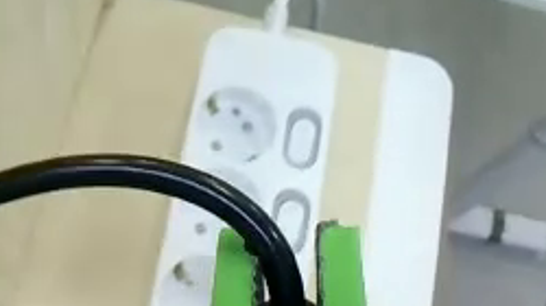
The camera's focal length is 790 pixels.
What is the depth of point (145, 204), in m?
0.40
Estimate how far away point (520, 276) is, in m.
1.38
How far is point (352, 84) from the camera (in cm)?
44.2
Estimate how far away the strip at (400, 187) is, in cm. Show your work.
Physical size ≈ 4.0 cm
Edges: (372, 184), (444, 192)
Size in the image = sqrt((444 - 372)^2 + (192 - 184)^2) = 72 px
Distance from the camera = focal length * physical size / size in the image = 790 * 4.0 / 72 = 43.9 cm
